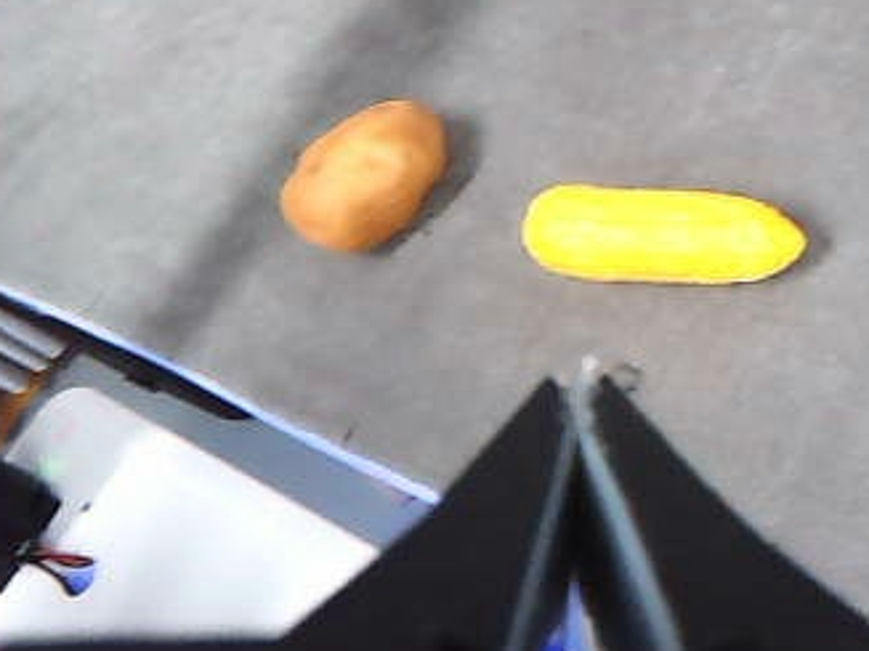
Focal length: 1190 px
### How wide is the rounded orange-brown vegetable seen at <362, 179>, so I know how far to open the claw?
A: 13 cm
B: 6 cm
B

### What is the length of the rounded orange-brown vegetable seen at <362, 179> at its widest or tallest, whichever is longer?
A: 9 cm
B: 17 cm
A

